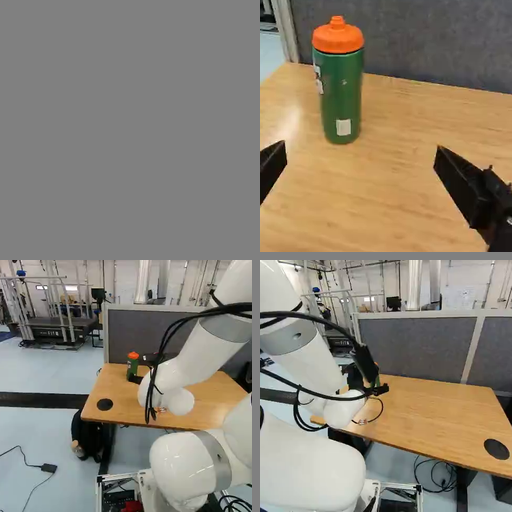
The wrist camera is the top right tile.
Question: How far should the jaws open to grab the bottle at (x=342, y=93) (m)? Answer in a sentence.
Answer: The real-world width of the bottle at (x=342, y=93) is close to 0.066 m.

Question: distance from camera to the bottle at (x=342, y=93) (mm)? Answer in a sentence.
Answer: From the viewpoint of this photo, the bottle at (x=342, y=93) is 282 mm away.

